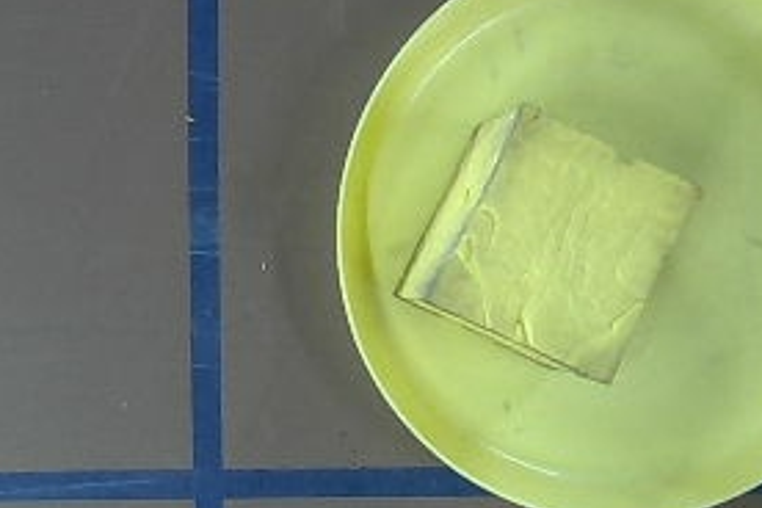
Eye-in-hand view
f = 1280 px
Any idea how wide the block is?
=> approximately 2.5 inches
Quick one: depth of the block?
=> approximately 14.6 inches
